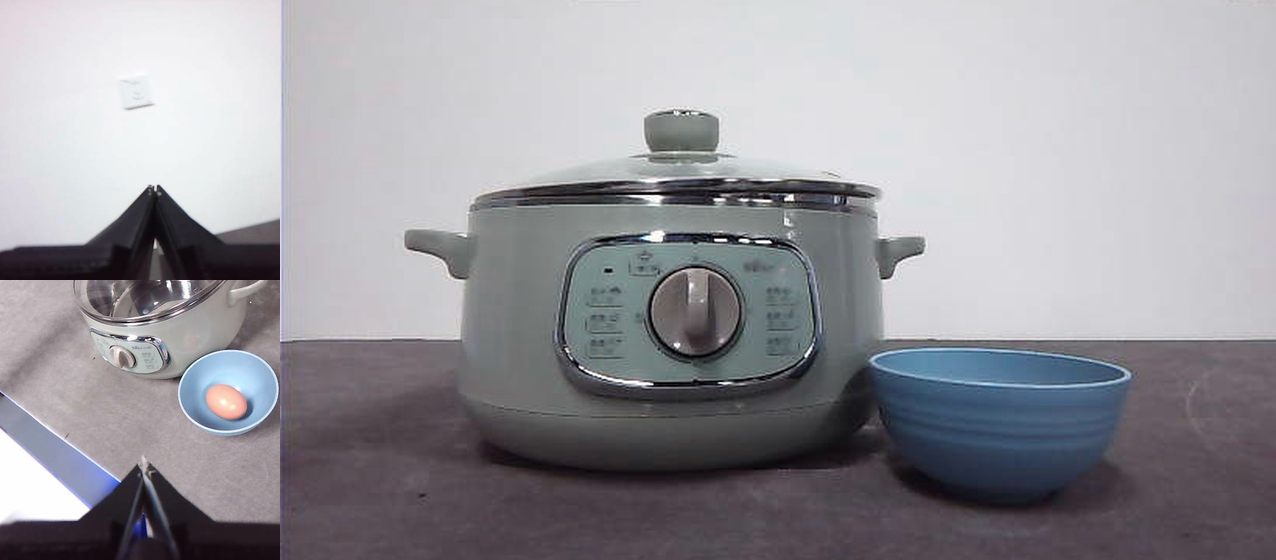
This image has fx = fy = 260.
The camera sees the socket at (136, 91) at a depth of 821 millimeters.
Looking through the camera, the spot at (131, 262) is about 74 millimeters away.
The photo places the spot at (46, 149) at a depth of 821 millimeters.
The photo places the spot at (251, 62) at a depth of 827 millimeters.
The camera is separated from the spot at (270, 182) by 873 millimeters.
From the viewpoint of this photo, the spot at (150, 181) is 855 millimeters away.
